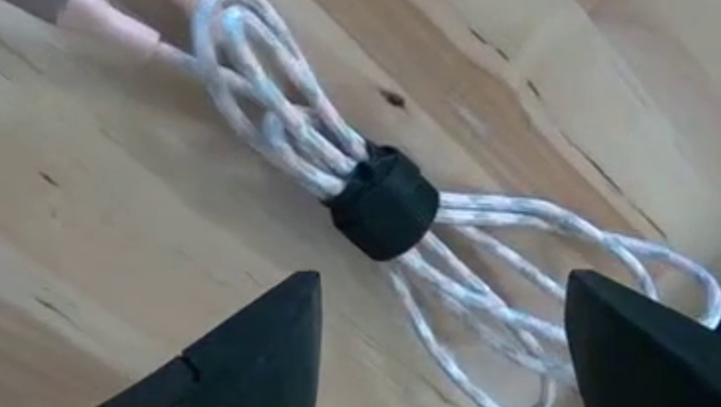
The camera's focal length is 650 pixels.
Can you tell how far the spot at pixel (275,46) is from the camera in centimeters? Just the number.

13.6

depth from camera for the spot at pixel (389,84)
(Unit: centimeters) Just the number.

15.4

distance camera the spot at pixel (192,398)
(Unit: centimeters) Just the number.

6.6

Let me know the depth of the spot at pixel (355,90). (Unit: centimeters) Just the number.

15.3

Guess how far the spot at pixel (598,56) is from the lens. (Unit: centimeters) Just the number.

15.9

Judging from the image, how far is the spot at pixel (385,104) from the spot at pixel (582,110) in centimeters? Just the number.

5.2

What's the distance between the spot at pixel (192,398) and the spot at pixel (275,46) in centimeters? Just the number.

8.8

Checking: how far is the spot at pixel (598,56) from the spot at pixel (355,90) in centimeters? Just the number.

6.2

